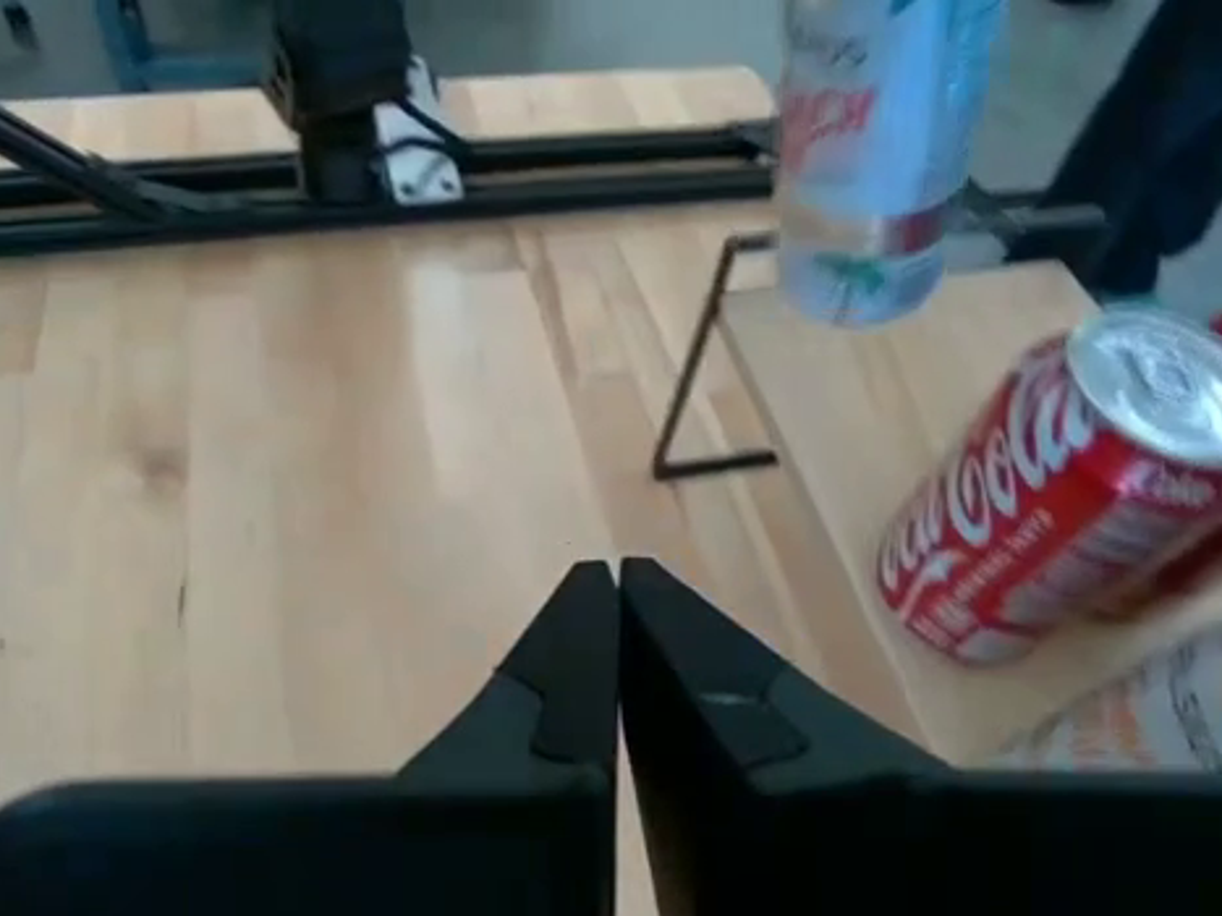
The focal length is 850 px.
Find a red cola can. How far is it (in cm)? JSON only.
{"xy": [1118, 443], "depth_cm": 21.7}
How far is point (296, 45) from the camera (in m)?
0.525
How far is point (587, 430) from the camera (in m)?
0.542
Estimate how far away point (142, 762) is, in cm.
40.3
